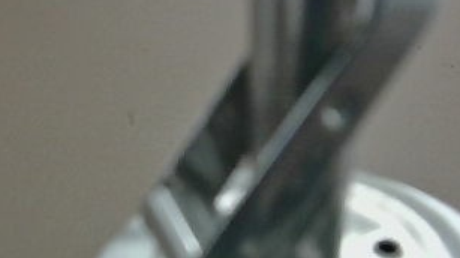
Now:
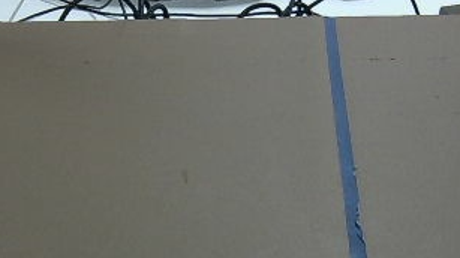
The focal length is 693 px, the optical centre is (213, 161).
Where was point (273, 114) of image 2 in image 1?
[235, 56]
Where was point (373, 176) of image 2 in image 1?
hidden
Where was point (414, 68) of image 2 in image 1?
hidden
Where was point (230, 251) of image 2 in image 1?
hidden
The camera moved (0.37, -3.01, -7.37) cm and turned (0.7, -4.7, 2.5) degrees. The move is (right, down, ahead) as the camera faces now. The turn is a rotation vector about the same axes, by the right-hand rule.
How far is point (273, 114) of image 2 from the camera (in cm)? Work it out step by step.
In image 1: (235, 56)
Lens distortion: small
Without the rotation = (235, 56) rotated by (-0.7, 4.7, -2.5) degrees = (288, 62)
Disparity in y = 62 − 114 = -52 px
Pixels from centre = 62 − 161 = -99 px
Depth = (focal length × move down − pixels from centre × move ahead) / disparity = (693 × (-3.01) − (-99) × (-7.37)) / (-52) = (-2085.93 − 729.63) / (-52) = -2815.56 / (-52) = 54.1 cm
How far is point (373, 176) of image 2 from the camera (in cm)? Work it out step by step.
In image 1: hidden, so can't triangulate
Depth ≈ 47.2 cm
